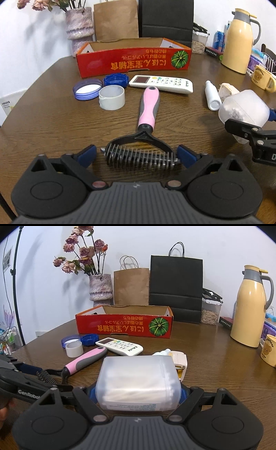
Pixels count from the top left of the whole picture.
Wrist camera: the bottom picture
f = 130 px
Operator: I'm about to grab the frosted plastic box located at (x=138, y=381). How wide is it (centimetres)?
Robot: around 7.4 cm
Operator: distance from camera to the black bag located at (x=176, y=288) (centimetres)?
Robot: around 51.9 cm
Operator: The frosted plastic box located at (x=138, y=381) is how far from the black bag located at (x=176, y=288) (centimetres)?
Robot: around 54.4 cm
